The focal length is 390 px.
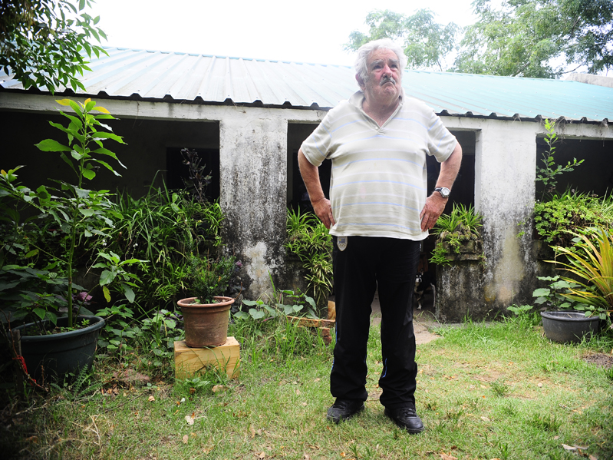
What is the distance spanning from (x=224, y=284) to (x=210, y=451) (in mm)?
1396

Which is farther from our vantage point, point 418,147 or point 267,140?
point 267,140

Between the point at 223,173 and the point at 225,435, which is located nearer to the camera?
the point at 225,435

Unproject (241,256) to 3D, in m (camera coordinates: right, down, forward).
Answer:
(-0.70, 0.29, 4.19)

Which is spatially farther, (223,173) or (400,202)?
(223,173)

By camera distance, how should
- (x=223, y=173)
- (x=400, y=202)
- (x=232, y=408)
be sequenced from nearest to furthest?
(x=400, y=202), (x=232, y=408), (x=223, y=173)

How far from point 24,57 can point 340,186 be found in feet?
6.71

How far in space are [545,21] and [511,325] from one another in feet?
45.7

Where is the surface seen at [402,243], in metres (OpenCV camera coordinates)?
(0.52, 0.07, 2.08)

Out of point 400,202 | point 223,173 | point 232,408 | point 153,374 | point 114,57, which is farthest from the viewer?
point 114,57

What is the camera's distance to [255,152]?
4235 millimetres

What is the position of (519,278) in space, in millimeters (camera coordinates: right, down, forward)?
(2638, 599, 4681)

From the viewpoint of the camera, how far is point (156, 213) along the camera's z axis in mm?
3911

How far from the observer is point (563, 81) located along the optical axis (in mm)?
8825

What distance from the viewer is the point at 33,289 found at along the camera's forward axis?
2801 millimetres

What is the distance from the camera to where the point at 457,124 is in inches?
182

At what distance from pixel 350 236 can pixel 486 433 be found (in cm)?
131

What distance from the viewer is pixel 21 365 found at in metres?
2.36

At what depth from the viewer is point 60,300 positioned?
276 centimetres

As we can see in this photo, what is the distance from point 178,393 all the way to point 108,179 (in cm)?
449

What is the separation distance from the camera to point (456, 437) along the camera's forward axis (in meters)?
2.03

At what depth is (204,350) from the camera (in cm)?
288

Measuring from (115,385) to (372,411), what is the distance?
5.91 feet
